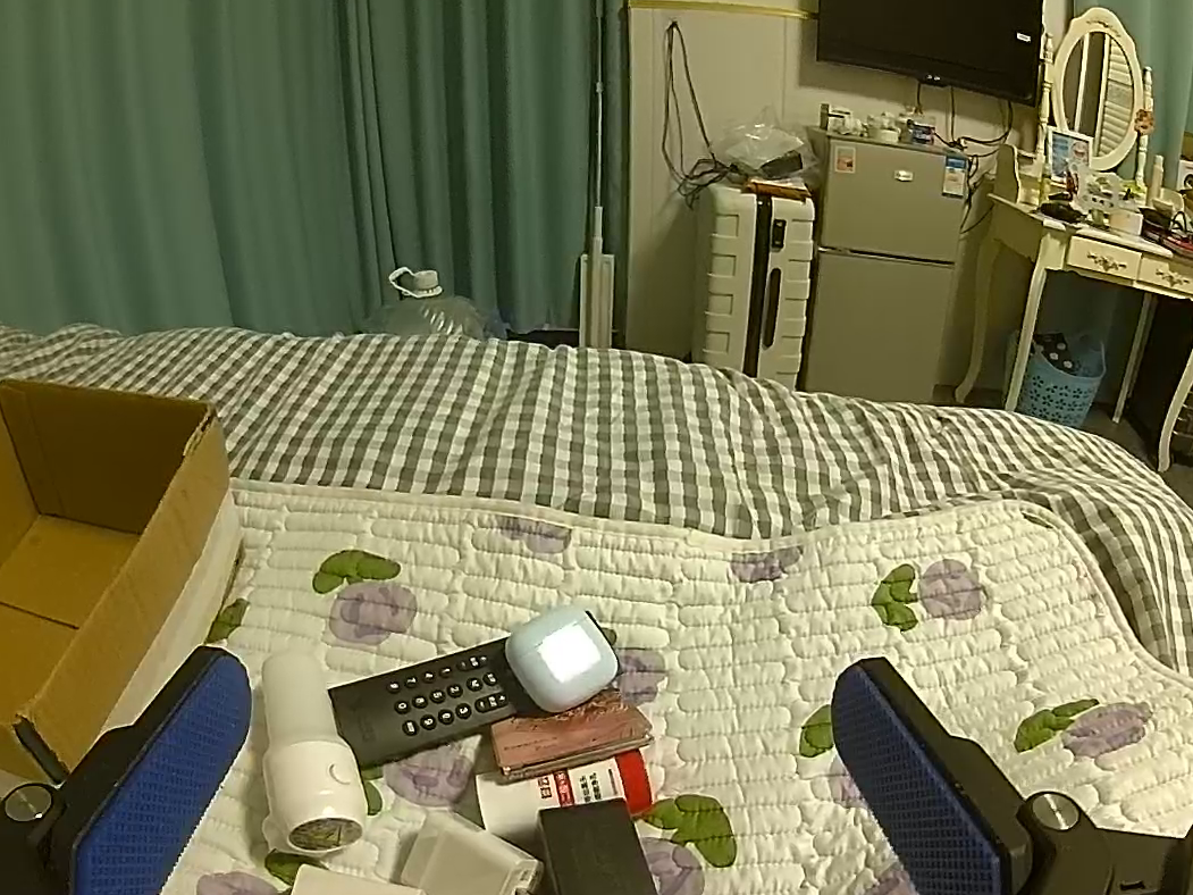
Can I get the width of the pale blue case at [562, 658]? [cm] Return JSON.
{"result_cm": 4.8}
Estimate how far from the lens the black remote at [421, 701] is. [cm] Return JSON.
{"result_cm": 32.2}
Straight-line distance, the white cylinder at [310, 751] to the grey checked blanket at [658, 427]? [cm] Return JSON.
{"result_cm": 31.8}
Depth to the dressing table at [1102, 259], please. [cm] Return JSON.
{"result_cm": 136.8}
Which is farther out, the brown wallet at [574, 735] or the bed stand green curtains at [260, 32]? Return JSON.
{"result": "bed stand green curtains"}
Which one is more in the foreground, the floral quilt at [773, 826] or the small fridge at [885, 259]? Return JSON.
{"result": "floral quilt"}
